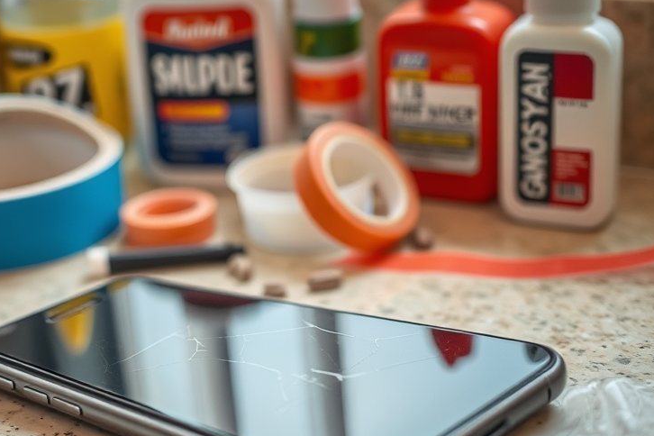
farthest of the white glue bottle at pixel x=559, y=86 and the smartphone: white glue bottle
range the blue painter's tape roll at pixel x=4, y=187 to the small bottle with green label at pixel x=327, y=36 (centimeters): 12.2
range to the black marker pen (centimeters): 51.0
